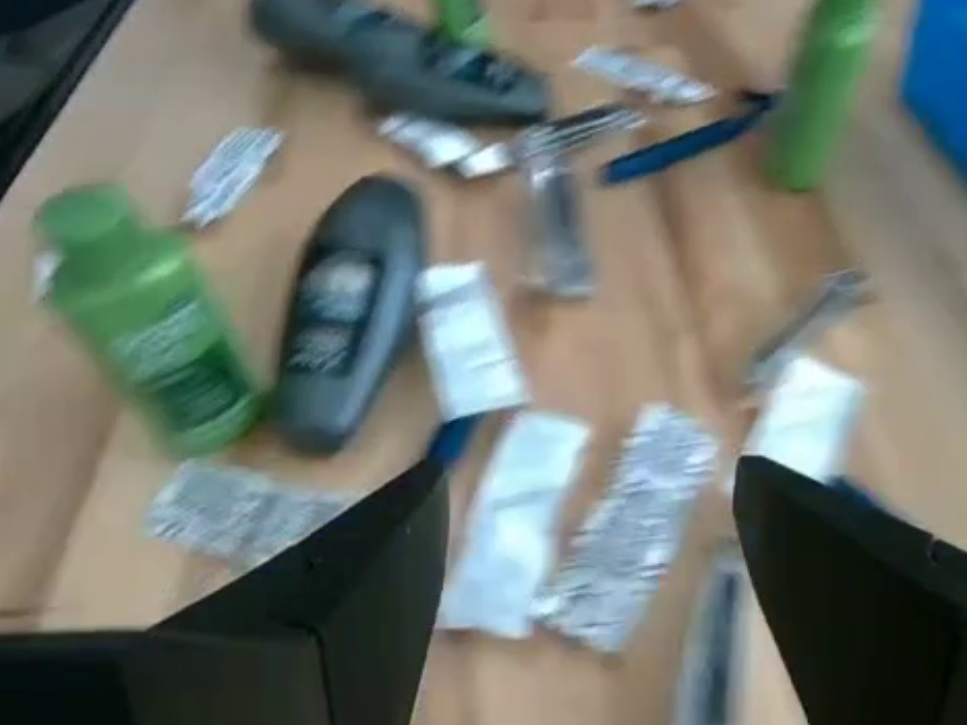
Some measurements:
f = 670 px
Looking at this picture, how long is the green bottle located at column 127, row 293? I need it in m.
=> 0.094m
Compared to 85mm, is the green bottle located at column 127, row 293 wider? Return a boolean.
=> false
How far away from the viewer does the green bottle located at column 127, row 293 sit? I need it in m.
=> 0.176m
